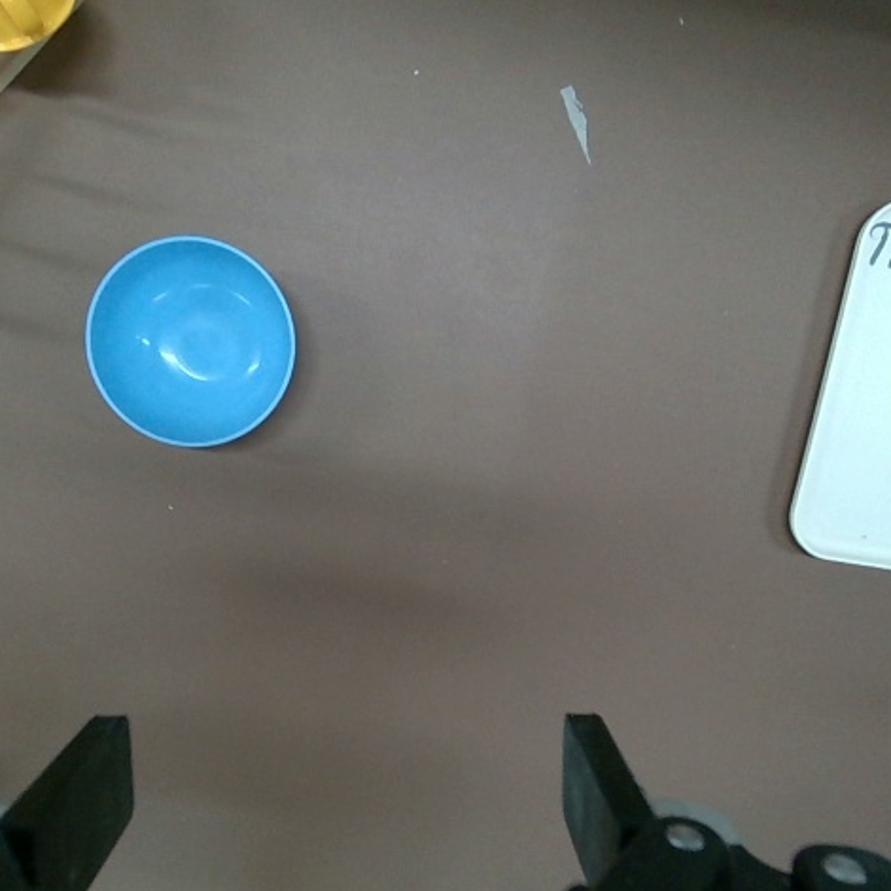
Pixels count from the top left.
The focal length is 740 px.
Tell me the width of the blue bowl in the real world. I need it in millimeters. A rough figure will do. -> 135 mm
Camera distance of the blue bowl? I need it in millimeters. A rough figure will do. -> 510 mm
